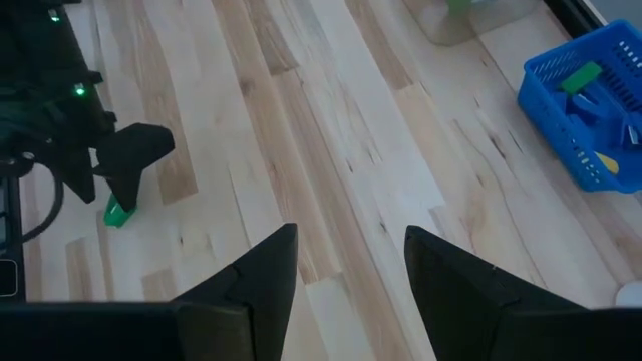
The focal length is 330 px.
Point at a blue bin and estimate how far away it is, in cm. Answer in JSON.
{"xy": [609, 46], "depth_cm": 34.0}
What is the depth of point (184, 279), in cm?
36.6
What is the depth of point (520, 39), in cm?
39.8
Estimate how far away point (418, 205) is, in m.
0.357
